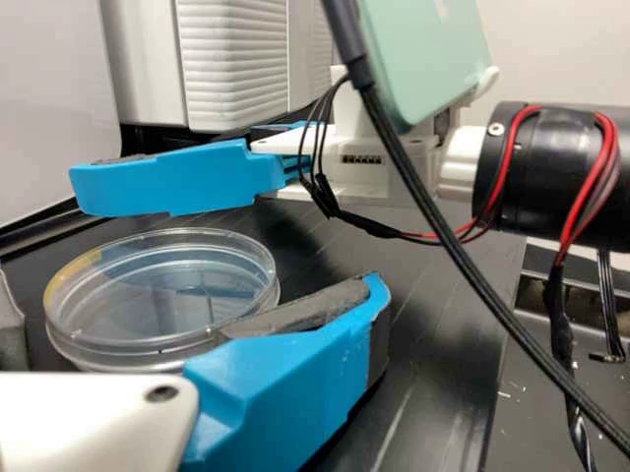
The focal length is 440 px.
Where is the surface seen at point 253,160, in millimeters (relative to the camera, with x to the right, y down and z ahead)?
(-29, -36, 222)

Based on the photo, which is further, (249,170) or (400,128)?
(249,170)

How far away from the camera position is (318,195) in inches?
7.44

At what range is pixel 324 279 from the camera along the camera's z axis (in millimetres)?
235

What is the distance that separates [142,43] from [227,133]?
0.091 m

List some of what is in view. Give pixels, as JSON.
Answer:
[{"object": "petri dish", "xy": [158, 281]}]

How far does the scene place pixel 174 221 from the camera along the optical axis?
0.303 metres

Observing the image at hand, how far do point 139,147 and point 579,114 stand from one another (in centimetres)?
33.9

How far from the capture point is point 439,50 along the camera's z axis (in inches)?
6.48

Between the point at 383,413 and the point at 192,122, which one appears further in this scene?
the point at 192,122

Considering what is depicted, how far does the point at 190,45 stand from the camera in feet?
1.108

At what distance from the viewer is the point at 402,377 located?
0.559 feet

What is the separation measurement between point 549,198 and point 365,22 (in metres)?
0.097

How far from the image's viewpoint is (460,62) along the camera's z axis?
183 mm

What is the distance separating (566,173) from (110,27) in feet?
1.067

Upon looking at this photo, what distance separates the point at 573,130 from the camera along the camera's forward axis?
163 mm

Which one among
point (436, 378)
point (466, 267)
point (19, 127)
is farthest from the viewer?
point (19, 127)

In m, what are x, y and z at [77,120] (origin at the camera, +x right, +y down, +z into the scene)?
(-0.161, -0.077, 0.305)
